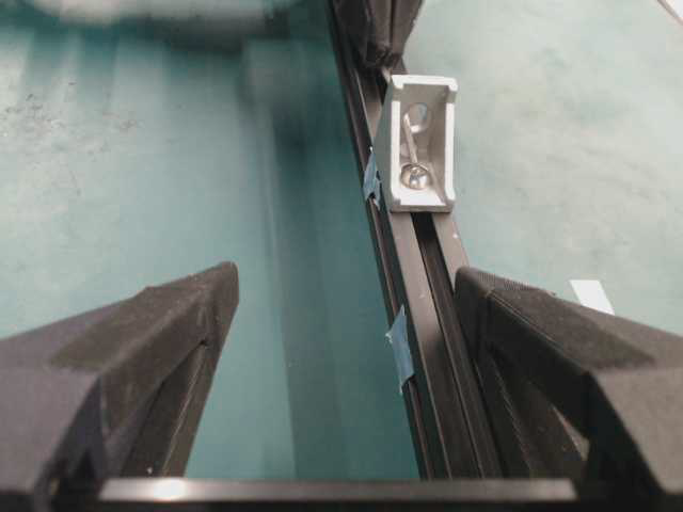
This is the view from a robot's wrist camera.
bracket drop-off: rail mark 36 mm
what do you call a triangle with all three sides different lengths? scalene triangle
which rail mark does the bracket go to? 36 mm
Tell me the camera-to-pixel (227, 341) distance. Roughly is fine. about 198 mm
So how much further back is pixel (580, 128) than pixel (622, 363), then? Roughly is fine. about 205 mm
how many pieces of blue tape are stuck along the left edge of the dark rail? There are two pieces of blue tape on it.
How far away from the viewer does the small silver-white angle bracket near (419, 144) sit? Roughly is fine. about 203 mm
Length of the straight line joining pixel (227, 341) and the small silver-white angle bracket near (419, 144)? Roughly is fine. about 82 mm
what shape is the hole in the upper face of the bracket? round
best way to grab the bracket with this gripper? pinch it by its outer side walls
